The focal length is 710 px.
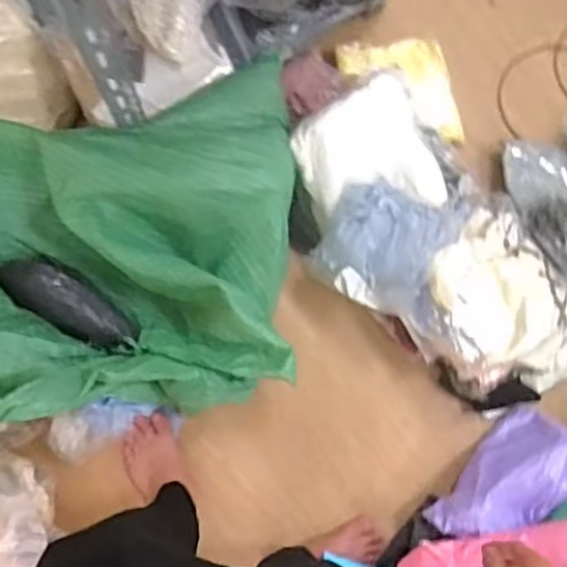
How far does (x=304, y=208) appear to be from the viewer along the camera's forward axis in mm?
1316

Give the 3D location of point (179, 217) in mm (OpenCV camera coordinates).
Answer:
(-168, -107, 1180)

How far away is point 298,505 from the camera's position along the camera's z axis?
1344 millimetres

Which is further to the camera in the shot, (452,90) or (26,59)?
(452,90)

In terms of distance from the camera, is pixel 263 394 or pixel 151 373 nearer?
pixel 151 373

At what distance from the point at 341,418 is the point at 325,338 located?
16.0 cm

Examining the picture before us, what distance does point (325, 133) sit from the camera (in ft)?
4.128

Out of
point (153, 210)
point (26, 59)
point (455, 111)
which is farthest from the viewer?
point (455, 111)

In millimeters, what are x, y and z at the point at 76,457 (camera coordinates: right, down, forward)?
(-363, 307, 1249)

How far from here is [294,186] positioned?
131.3 cm

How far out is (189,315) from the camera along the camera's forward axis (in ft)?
4.065

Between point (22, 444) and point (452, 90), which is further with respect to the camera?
point (452, 90)

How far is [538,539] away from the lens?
1.178 metres

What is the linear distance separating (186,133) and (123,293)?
0.321 metres

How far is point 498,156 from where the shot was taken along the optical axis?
4.763 ft

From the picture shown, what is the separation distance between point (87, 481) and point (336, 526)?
0.469 metres

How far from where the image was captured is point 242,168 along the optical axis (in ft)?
3.917

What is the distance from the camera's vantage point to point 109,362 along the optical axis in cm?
122.8

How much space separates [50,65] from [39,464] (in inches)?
28.14

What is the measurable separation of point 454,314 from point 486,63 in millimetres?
589

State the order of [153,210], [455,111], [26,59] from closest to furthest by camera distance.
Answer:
1. [153,210]
2. [26,59]
3. [455,111]

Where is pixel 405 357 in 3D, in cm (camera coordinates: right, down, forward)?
(24.6, 14.9, 141.9)

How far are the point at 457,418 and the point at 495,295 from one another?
1.052ft
